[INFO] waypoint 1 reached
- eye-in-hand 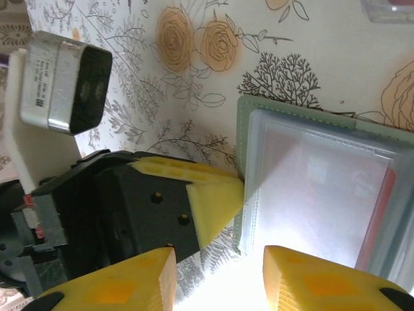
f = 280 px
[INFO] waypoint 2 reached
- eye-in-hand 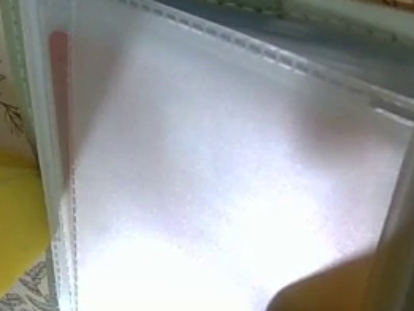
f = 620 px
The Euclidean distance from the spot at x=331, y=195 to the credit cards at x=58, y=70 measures 5 centimetres.
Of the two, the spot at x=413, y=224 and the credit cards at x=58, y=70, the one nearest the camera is the spot at x=413, y=224.
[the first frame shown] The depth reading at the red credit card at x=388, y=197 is 10 centimetres.
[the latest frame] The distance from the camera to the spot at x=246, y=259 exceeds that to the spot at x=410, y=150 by 2 centimetres.
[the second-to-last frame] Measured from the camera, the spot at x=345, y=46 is 10 centimetres away.
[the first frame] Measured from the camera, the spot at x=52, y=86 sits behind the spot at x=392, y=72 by 3 centimetres.
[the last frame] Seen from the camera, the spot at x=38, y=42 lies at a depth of 10 centimetres.
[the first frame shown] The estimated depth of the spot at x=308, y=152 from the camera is 11 centimetres.
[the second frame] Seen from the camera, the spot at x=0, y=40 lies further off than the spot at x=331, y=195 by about 5 centimetres.
